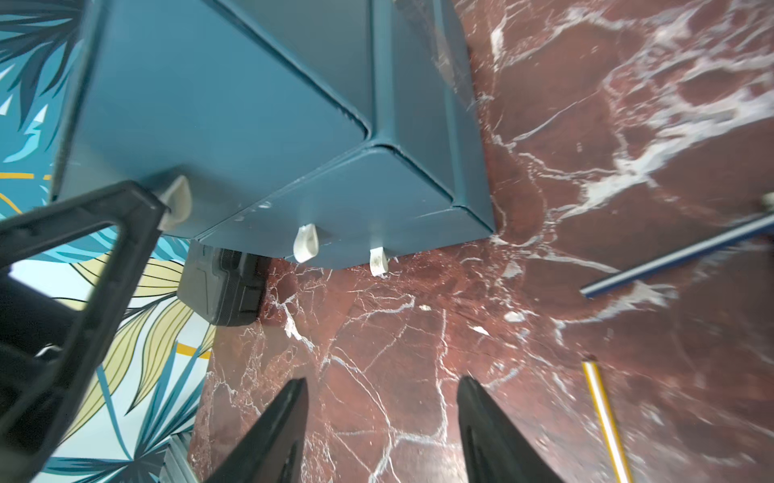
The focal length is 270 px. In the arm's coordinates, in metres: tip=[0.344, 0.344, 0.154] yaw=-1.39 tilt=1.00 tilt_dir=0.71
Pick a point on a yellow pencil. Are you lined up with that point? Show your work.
Yellow pencil: pixel (589, 366)
Where the gripper would land if it went straight down: (499, 369)
Gap right in the image ≈ 0.054 m
Gap up in the image ≈ 0.004 m
Image right, in the arm's axes = (cos(yaw), sin(yaw)) = (cos(-1.39), sin(-1.39)) = (0.180, -0.984)
Image up, in the arm's axes = (-sin(yaw), cos(yaw)) = (0.984, 0.180)
Move = gap right · image right + gap up · image up = 0.054 · (0.180, -0.984) + 0.004 · (0.984, 0.180) = (0.014, -0.052) m
Target = tip + move = (0.344, 0.344) + (0.014, -0.052) = (0.358, 0.292) m
Distance to move = √(0.014² + (-0.052)²) = 0.054 m
Lined up (within 0.02 m)? 0.054 ≥ 0.02, so no
